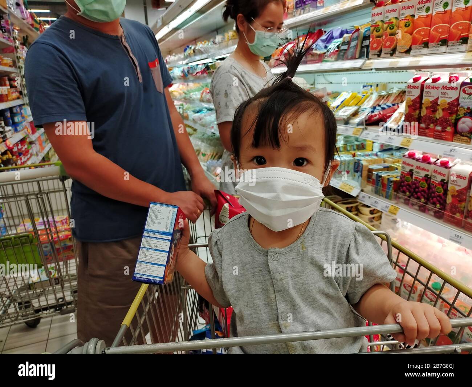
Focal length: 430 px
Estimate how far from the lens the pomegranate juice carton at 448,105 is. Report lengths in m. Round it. 1.20 metres
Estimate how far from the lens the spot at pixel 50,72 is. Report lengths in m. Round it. 0.79 metres
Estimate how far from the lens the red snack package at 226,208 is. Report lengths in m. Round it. 0.93 metres
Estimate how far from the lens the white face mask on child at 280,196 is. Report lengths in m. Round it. 0.68 metres
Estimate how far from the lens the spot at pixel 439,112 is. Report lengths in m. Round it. 1.23 metres
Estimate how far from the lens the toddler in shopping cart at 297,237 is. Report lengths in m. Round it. 0.76 metres
